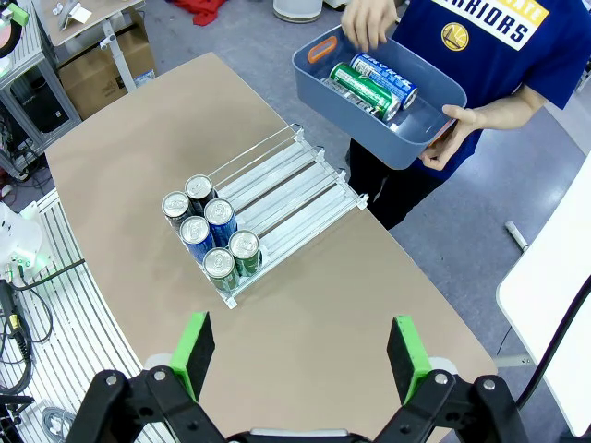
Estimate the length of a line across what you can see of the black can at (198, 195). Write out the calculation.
True span ≈ 4.8 cm
Edge pixels: (190, 200), (213, 188)
Apparent span = √((213 - 190)² + (200 - 188)²) = 26 px
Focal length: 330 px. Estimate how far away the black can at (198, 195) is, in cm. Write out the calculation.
Distance = focal length · true span / apparent span = 330 · 4.8 / 26 = 60.9 cm
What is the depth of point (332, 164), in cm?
185.2
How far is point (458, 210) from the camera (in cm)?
182.4
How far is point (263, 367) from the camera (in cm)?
60.4
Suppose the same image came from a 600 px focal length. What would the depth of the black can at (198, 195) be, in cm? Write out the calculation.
Distance = focal length · true span / apparent span = 600 · 4.8 / 26 = 110.8 cm
